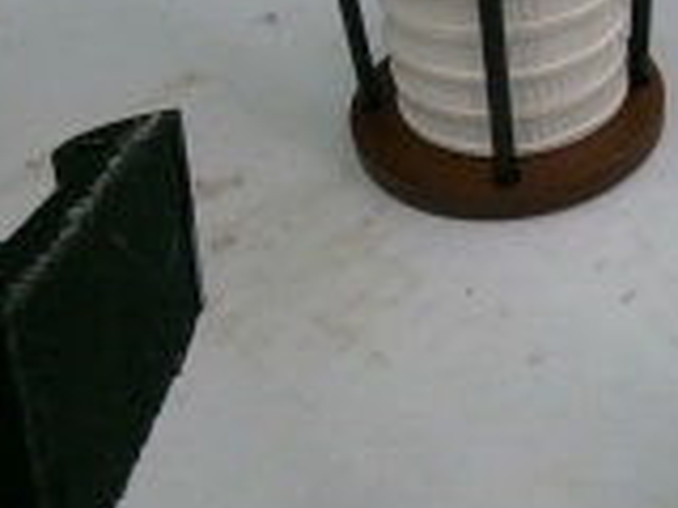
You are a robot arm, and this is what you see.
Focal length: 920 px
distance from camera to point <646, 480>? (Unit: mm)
~205mm
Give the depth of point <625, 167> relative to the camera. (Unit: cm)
~27.6cm
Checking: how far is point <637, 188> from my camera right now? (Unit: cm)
~27.6cm
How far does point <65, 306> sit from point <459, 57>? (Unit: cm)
~19.9cm
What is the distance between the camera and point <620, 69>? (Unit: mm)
~282mm
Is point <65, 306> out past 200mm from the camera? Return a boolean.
False
